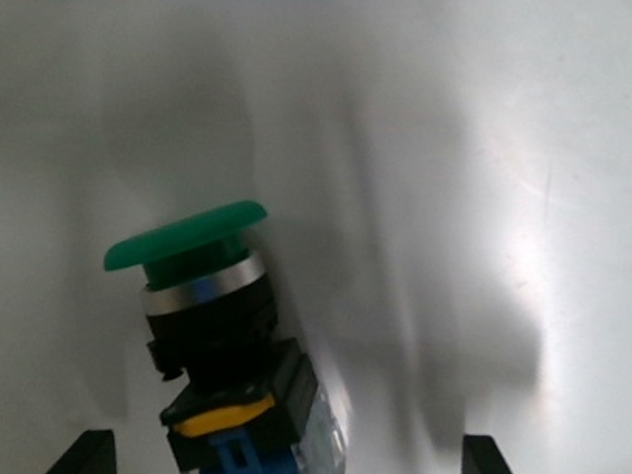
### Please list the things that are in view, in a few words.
Push button, shiny grey surface, two dark gripper tips

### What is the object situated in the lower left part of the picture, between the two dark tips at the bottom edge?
It is a push button with a wide, mushroom-shaped cap.

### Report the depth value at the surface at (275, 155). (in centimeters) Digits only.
15.8

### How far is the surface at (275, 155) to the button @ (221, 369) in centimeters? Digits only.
5.7

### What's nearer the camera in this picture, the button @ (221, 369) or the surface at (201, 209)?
button @ (221, 369)

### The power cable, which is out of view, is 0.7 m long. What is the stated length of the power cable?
The power cable is stated to be 0.7 m long.

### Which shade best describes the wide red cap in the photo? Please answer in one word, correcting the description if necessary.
Green

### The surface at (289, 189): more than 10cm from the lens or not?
yes

